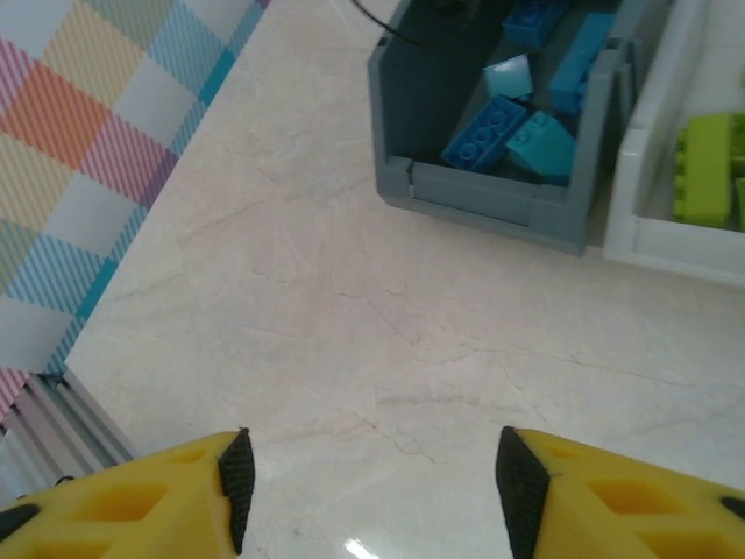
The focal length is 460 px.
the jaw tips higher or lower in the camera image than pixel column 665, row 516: higher
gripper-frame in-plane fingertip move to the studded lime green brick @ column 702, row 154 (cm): right: 18.8 and up: 2.3
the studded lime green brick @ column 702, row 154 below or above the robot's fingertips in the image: above
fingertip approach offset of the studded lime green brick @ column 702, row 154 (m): 0.196
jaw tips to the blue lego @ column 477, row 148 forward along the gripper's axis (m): 0.287
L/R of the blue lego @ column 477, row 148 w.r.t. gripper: right
